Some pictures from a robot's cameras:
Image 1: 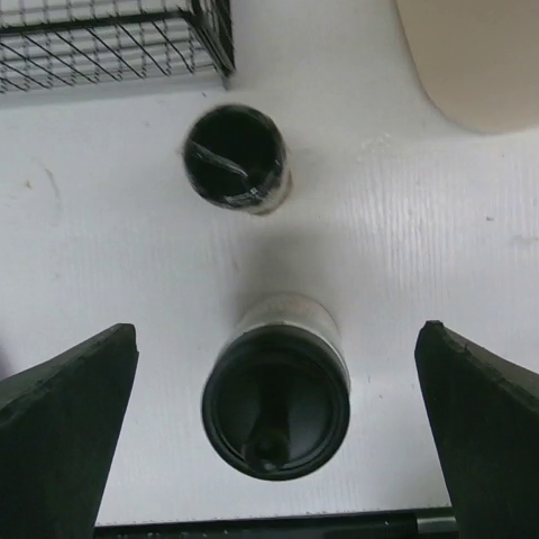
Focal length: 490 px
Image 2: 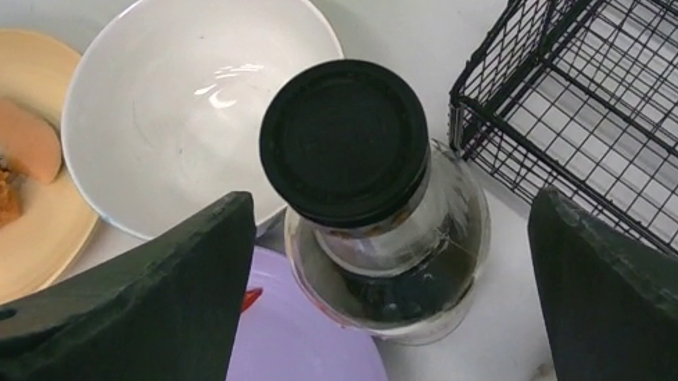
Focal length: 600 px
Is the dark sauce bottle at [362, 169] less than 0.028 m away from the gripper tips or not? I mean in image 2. nope
